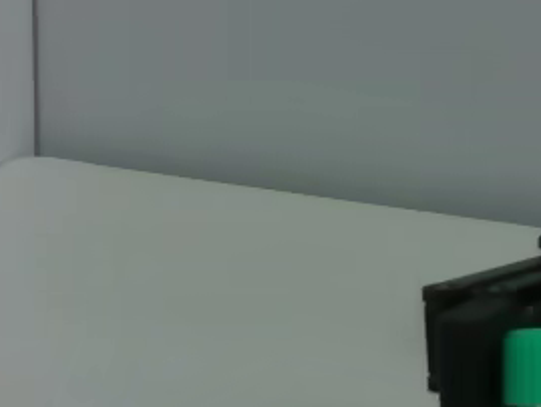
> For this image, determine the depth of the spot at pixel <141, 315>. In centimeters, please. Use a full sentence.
Along the camera's viewing axis, the spot at pixel <141, 315> is 62.0 centimetres out.
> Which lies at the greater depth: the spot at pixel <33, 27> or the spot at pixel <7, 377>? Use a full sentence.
Depth comparison of the spot at pixel <33, 27> and the spot at pixel <7, 377>: the farther is the spot at pixel <33, 27>.
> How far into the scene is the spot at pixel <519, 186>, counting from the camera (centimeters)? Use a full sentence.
The depth of the spot at pixel <519, 186> is 78.4 centimetres.
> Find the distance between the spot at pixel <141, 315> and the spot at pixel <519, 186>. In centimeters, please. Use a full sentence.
A straight line from the spot at pixel <141, 315> to the spot at pixel <519, 186> would be 28.6 centimetres long.
